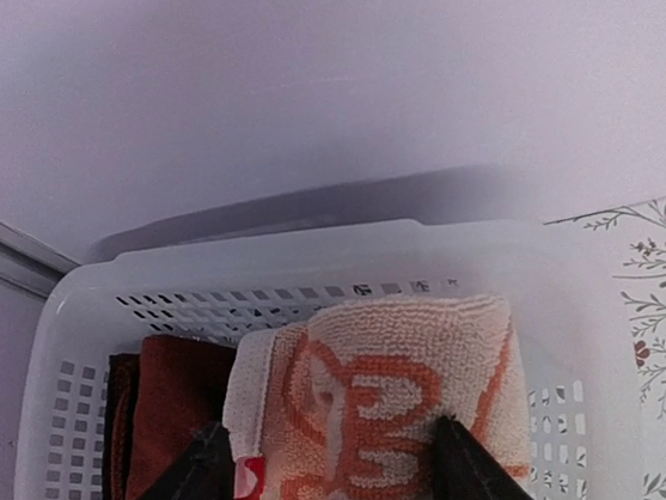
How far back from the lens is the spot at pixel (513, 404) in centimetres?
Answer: 9.0
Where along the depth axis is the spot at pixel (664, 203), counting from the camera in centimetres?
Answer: 19.0
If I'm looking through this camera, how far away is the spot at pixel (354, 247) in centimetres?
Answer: 13.5
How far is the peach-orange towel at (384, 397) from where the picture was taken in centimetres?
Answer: 9.0
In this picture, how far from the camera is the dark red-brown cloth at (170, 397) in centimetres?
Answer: 18.2
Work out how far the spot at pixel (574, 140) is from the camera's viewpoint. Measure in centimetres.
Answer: 15.4
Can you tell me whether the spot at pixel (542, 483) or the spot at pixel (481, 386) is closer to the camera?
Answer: spot at pixel (481, 386)
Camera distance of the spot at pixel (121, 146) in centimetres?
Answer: 15.0
